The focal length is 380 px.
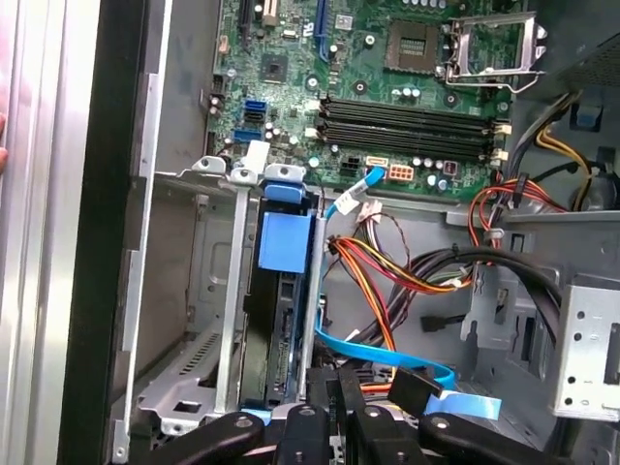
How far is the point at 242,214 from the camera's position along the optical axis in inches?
7.00

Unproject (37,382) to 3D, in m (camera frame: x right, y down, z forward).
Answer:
(-0.243, 0.129, 0.338)

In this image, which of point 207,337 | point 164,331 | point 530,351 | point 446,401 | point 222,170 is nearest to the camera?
point 446,401

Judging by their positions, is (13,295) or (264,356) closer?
(264,356)

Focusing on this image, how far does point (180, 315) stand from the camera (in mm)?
297

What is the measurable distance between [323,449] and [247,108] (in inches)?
10.69

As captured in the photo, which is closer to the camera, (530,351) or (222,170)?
(222,170)

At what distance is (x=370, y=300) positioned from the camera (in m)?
0.263

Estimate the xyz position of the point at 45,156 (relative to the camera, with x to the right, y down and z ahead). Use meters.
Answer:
(-0.232, -0.071, 0.331)

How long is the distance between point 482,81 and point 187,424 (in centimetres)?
32.0

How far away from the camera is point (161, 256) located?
0.249m

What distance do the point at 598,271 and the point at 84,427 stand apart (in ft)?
0.852

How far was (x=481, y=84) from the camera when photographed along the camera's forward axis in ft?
0.989

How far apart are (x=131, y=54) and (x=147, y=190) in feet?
0.183

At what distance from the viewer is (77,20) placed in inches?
12.87

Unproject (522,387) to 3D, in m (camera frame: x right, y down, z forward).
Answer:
(0.143, 0.101, 0.256)

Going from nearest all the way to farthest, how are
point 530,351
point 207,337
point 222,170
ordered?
1. point 222,170
2. point 207,337
3. point 530,351

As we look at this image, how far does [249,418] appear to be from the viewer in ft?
0.353

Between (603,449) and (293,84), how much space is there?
0.999 feet

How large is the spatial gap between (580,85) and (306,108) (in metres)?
0.210

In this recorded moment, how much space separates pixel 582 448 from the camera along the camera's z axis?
0.195 m

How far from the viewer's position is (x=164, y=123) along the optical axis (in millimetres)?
237

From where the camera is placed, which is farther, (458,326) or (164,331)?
(458,326)
